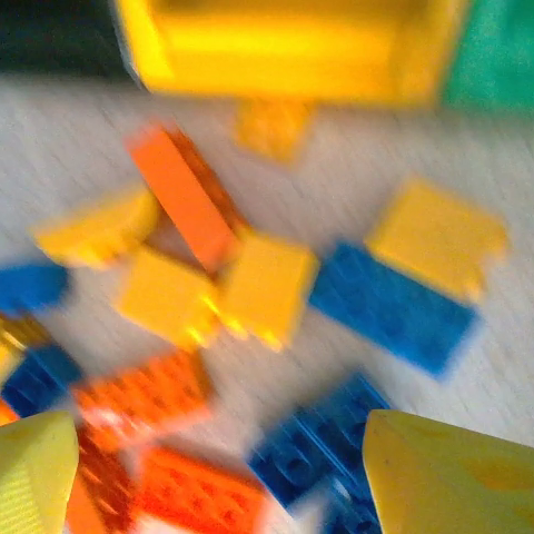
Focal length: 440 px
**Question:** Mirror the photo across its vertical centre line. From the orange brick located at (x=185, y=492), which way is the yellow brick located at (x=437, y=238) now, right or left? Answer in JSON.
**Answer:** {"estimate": "left"}

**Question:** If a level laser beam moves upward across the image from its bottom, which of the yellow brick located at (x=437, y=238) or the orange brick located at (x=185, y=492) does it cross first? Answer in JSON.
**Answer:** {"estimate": "the orange brick"}

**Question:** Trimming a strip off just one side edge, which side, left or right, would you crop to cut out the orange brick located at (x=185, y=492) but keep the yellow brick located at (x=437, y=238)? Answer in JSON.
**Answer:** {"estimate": "left"}

